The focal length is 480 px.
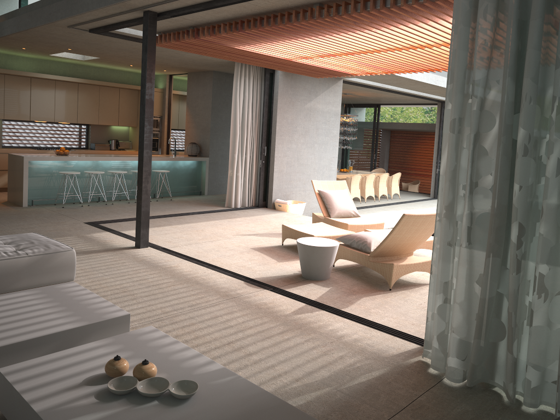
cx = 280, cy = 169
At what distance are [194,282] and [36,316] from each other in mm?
1855

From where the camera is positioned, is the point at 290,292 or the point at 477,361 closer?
the point at 477,361

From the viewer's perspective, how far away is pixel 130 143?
41.7ft

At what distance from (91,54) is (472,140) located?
29.0 feet

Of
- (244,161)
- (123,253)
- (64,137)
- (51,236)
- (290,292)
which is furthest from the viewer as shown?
(64,137)

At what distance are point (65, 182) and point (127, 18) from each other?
416 cm

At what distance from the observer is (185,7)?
5617 millimetres

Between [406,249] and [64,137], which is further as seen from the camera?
[64,137]

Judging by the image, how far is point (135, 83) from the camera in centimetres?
1285

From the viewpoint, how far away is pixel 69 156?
30.3 feet

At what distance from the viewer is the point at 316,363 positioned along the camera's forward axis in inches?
128

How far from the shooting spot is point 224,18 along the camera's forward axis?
6081mm

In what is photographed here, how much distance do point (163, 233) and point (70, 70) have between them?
644 cm

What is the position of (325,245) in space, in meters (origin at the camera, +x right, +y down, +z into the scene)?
(0.49, 0.82, 5.20)

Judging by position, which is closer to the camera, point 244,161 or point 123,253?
point 123,253

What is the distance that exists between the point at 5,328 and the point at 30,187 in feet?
21.4

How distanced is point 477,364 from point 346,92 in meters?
12.5

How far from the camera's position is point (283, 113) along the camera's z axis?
1009cm

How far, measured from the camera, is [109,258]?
557 centimetres

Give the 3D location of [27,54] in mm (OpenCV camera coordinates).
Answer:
(-5485, -2482, 10480)

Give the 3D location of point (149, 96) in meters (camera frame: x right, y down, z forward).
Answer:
(-1.62, -0.90, 6.00)

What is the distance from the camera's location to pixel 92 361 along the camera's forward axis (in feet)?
8.55

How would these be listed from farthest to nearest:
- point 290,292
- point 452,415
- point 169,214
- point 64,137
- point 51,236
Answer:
1. point 64,137
2. point 169,214
3. point 51,236
4. point 290,292
5. point 452,415
